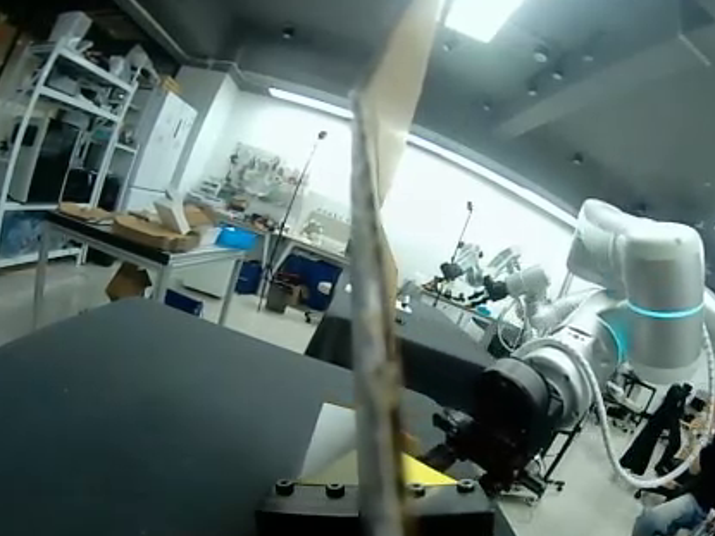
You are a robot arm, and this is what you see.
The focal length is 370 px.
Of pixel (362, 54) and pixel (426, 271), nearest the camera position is pixel (362, 54).
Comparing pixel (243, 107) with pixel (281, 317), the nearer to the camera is pixel (281, 317).
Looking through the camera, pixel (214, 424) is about 37 cm away.
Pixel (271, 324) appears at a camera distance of 322 cm.
